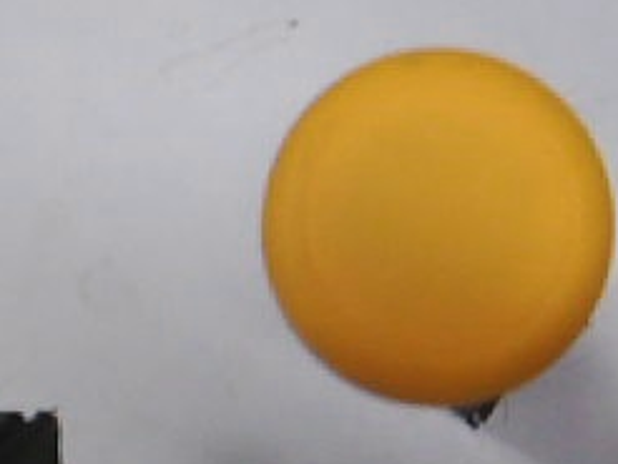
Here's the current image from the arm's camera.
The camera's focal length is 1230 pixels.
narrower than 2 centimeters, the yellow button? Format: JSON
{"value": false}

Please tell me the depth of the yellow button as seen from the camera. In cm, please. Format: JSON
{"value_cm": 13.2}

